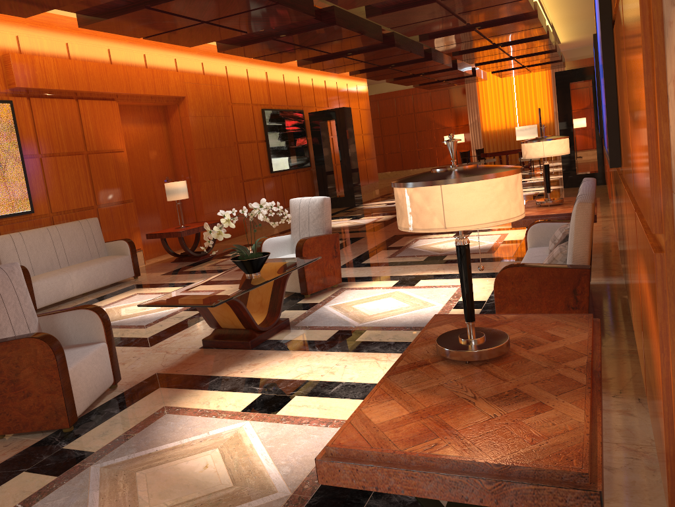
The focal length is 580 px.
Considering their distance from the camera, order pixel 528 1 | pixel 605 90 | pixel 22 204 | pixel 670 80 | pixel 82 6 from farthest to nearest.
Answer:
pixel 528 1, pixel 22 204, pixel 82 6, pixel 605 90, pixel 670 80

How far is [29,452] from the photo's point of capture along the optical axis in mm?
3200

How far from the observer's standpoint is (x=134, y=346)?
4976mm

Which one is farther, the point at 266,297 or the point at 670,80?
the point at 266,297

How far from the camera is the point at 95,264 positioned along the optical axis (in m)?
7.62

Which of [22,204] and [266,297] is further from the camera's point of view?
[22,204]

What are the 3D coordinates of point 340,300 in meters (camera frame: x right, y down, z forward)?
(0.03, 0.68, 5.61)

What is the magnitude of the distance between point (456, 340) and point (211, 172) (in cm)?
944

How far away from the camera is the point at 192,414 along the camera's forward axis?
3.42 metres

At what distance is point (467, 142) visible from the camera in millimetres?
24822

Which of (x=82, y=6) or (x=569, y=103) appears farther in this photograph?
(x=569, y=103)

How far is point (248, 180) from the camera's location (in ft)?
41.0

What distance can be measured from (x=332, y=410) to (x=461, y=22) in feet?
27.1

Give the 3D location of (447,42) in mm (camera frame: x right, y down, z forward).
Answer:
(2192, -3740, 11666)

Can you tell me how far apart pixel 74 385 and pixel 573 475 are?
9.81ft

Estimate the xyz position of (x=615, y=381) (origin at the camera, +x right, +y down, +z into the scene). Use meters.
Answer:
(1.50, 0.81, 3.14)

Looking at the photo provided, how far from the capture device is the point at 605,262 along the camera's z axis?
5.76 meters

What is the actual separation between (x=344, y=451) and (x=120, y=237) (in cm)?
820

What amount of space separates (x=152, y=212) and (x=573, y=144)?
28.7 ft

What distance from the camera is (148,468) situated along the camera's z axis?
2.86 m

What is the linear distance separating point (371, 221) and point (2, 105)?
648 centimetres

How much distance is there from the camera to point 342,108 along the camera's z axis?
14495 millimetres

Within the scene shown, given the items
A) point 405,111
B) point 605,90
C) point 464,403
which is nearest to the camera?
point 464,403
